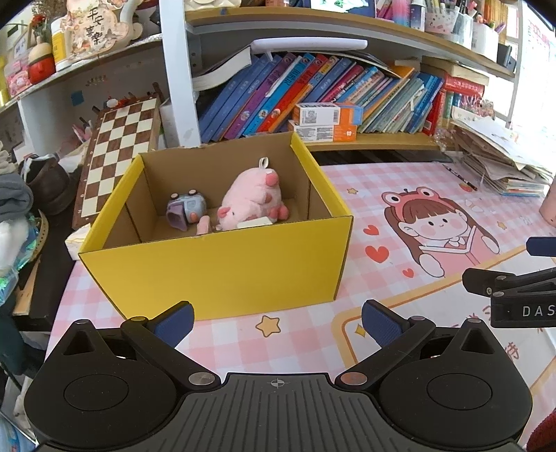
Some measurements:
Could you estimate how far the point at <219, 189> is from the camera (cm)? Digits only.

39.7

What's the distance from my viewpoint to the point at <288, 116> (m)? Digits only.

0.526

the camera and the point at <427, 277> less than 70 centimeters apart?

yep

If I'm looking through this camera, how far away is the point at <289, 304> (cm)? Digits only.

26.9

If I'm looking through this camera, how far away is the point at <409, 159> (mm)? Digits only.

689

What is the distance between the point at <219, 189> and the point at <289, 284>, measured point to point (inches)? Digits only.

8.7

